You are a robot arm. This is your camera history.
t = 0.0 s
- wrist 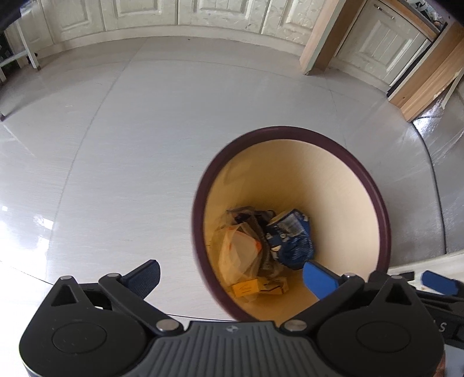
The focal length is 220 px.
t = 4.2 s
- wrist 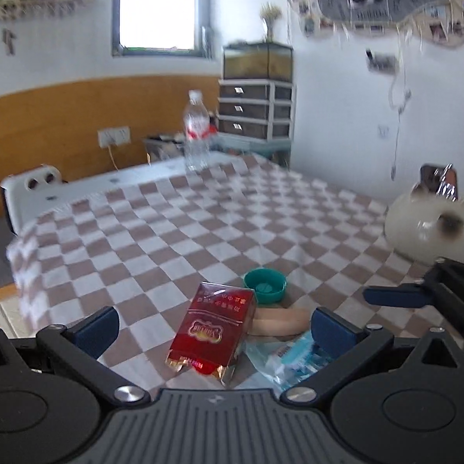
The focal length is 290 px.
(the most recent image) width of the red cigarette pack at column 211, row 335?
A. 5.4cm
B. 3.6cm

A. 5.4cm

